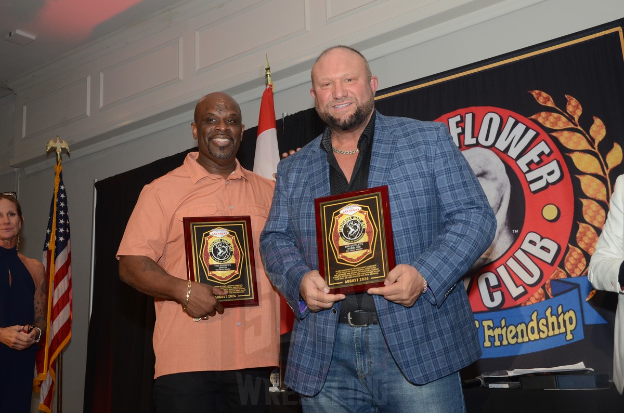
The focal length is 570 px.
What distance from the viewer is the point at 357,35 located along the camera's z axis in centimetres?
456

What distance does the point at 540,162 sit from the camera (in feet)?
12.1

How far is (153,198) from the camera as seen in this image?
255 centimetres

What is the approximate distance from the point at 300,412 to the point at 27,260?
2742 mm

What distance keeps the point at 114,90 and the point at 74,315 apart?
8.76 feet

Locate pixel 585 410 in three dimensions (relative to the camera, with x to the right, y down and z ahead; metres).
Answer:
(1.07, 0.80, 2.23)

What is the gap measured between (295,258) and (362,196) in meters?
0.33

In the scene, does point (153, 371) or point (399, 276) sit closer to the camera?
point (399, 276)

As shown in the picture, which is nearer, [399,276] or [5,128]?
[399,276]

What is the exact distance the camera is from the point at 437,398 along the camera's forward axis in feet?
5.53

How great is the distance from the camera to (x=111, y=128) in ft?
20.8

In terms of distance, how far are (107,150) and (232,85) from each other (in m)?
2.23

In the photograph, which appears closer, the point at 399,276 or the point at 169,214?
the point at 399,276

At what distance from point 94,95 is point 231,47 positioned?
212 centimetres

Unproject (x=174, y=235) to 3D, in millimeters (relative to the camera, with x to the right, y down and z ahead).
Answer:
(-608, 127, 2537)

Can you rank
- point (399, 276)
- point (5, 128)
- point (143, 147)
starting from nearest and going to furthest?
point (399, 276), point (143, 147), point (5, 128)

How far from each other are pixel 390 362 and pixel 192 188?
4.33 ft

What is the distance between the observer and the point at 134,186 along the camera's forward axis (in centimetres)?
609

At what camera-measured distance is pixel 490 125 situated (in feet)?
12.8

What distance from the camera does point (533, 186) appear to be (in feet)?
12.1

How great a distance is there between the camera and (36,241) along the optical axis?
7.35 m

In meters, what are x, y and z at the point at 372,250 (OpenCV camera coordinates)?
(0.19, 0.14, 1.75)

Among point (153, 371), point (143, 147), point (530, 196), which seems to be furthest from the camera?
point (143, 147)
